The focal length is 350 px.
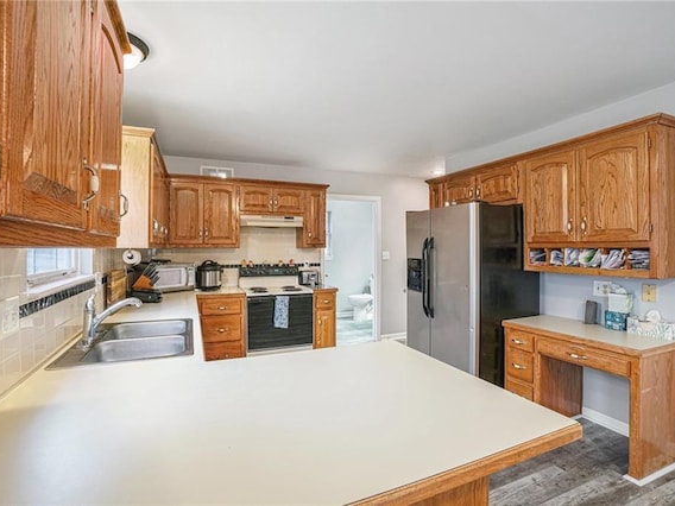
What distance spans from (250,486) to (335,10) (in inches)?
73.1

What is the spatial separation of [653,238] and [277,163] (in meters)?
3.68

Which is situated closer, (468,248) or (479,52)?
(479,52)

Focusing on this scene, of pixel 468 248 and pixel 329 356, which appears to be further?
pixel 468 248

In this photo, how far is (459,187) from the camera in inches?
145

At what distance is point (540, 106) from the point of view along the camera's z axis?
2742 millimetres

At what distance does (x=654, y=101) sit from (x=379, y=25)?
2130 millimetres

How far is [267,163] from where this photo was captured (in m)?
4.47

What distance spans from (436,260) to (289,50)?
2.23 meters

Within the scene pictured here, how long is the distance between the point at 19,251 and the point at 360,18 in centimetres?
170

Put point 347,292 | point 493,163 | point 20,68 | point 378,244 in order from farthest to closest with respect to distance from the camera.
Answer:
1. point 347,292
2. point 378,244
3. point 493,163
4. point 20,68

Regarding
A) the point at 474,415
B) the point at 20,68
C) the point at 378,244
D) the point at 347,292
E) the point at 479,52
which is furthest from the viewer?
the point at 347,292

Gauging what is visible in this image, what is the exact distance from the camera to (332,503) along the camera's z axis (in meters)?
0.64

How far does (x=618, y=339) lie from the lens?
7.61 feet

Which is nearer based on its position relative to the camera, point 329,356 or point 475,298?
point 329,356

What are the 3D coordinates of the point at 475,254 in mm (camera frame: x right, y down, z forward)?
(1146, 14, 2948)

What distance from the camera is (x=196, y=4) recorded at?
1.60 metres

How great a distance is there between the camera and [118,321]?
6.88ft

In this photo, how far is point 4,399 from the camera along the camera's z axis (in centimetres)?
103

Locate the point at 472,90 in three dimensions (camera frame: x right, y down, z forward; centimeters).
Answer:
(94, -113, 248)

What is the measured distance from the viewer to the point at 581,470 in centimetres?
222

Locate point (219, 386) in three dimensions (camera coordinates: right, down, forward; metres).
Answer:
(-0.39, 0.44, 1.17)

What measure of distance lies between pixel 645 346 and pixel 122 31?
9.95ft
